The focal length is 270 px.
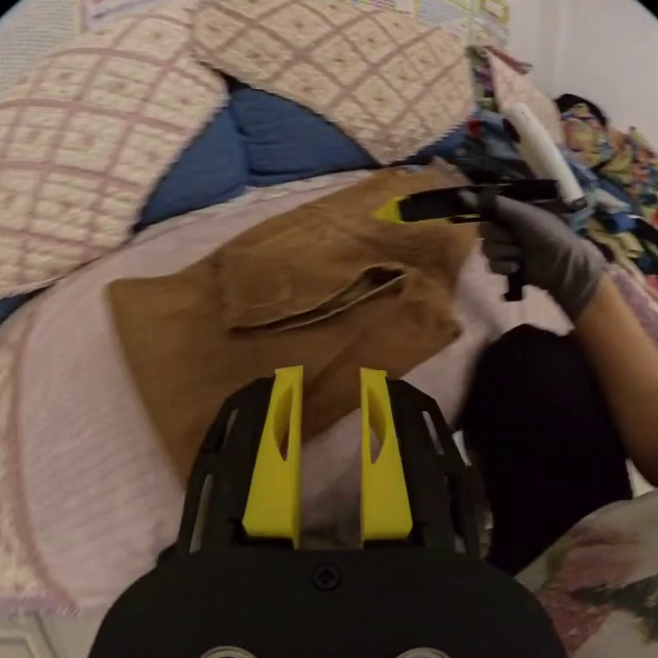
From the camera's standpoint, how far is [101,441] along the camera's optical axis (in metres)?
0.378

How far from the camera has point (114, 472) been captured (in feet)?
1.137

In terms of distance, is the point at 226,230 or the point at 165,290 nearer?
the point at 165,290

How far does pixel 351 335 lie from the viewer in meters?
0.539

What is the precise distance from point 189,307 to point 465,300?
642mm

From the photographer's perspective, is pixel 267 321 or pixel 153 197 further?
pixel 153 197

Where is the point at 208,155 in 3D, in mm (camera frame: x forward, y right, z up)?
(814, -426, 640)

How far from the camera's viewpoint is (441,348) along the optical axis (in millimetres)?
545

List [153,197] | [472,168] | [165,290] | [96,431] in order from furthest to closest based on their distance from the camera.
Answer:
[472,168], [153,197], [165,290], [96,431]

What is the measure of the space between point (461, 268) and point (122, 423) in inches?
34.98

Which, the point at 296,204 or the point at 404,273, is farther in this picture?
the point at 296,204

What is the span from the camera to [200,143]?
773 millimetres

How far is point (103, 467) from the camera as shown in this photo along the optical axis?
1.146 ft

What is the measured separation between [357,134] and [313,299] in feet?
2.883

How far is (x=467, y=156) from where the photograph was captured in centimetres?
100.4

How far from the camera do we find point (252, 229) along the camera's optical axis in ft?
2.493

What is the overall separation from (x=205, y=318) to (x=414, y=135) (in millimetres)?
1243

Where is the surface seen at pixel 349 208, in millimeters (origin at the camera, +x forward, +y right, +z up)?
(846, 67, 395)

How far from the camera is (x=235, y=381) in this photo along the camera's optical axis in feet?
1.536

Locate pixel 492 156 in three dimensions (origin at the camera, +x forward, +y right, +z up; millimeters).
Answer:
(867, 650, 729)

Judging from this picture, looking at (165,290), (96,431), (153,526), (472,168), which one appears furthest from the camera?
(472,168)

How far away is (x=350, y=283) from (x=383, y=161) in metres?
0.879

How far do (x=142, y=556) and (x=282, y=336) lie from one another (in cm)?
48.4
